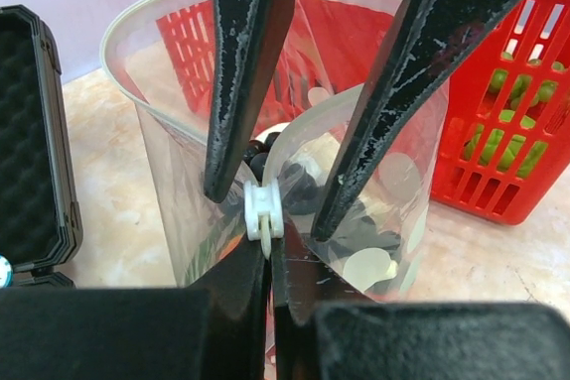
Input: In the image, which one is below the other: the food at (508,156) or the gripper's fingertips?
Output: The gripper's fingertips.
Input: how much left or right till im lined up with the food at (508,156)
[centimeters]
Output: Right 18.5 centimeters.
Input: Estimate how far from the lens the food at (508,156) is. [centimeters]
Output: 33.4 centimeters.
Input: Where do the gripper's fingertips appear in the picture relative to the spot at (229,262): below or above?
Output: Above.
